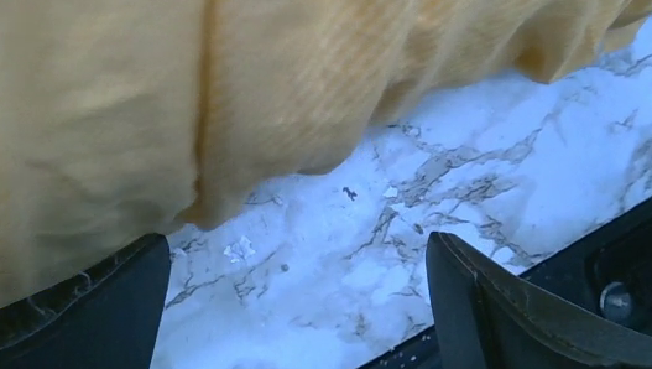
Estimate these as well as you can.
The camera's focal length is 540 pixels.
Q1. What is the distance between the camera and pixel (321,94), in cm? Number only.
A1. 9.9

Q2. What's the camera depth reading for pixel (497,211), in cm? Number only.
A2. 33.6

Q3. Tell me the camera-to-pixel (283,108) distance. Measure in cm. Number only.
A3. 9.7

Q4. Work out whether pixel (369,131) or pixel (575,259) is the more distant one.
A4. pixel (575,259)

